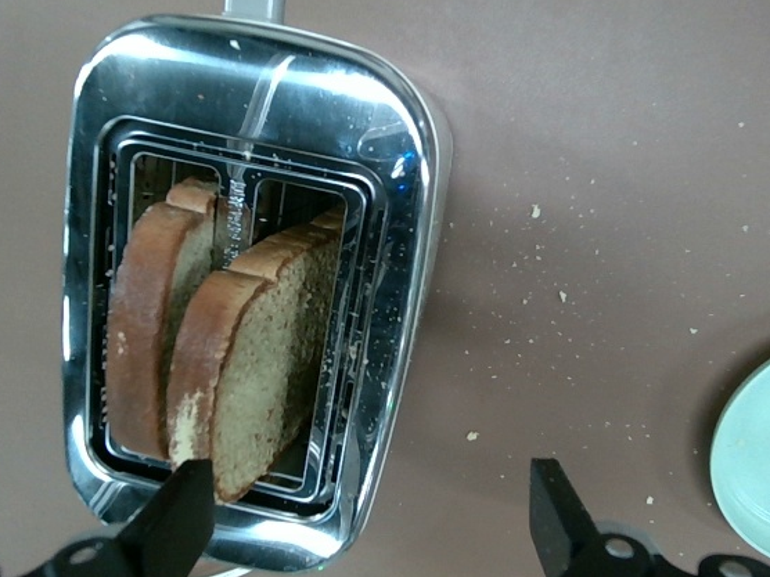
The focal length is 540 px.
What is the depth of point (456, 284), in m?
0.397
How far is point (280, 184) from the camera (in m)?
0.220
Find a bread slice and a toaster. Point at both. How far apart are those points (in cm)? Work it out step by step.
Bread slice: at (247, 357), depth ≈ 19.9 cm
Toaster: at (302, 123), depth ≈ 19.9 cm
Offset across the image ≈ 8.9 cm
Depth offset = 19.9 - 19.9 = 0.0 cm
Total distance = √(offset across the image² + depth offset²) = √(8.9² + 0.0²) = 8.9 cm
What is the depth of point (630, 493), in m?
0.425
